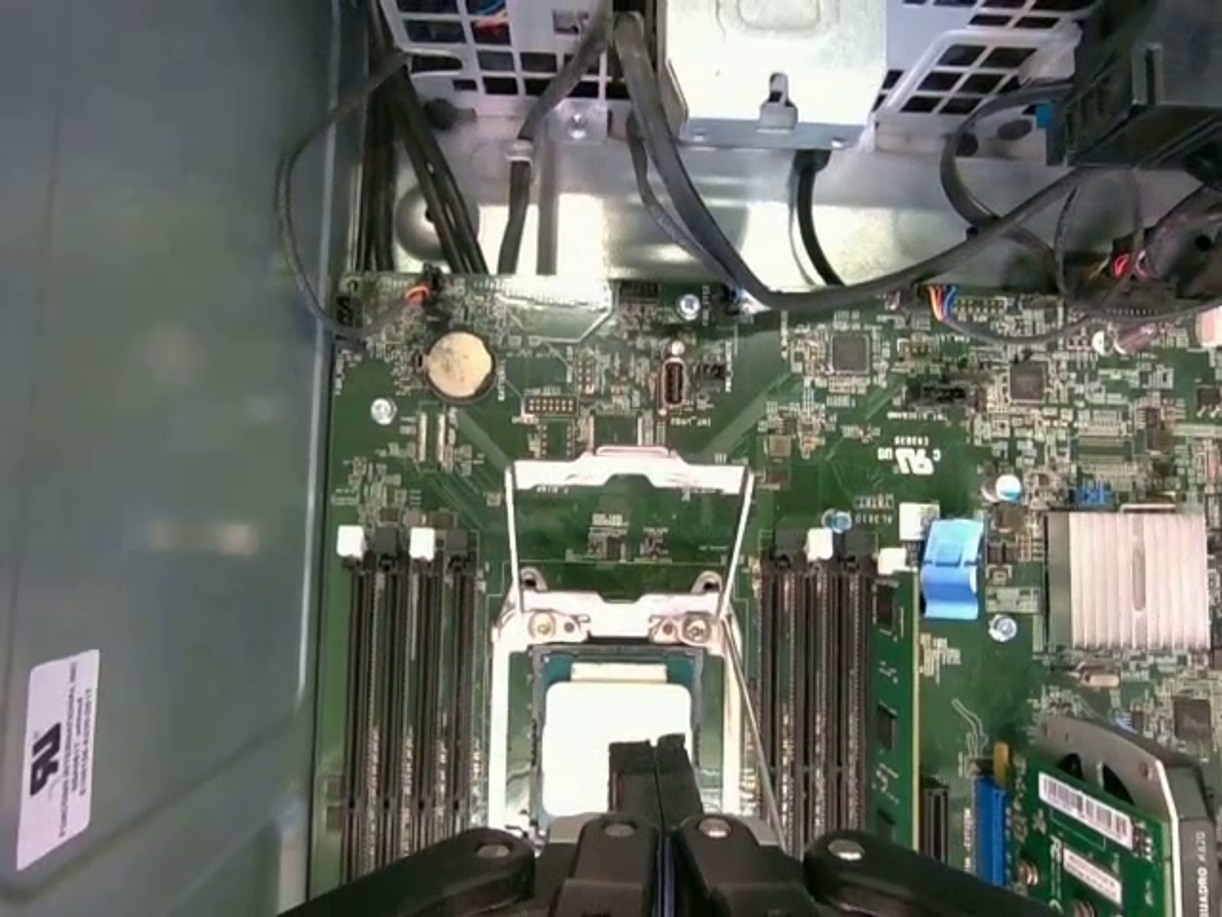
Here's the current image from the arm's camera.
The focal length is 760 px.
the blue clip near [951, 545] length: 3 centimetres
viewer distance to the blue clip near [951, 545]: 23 centimetres
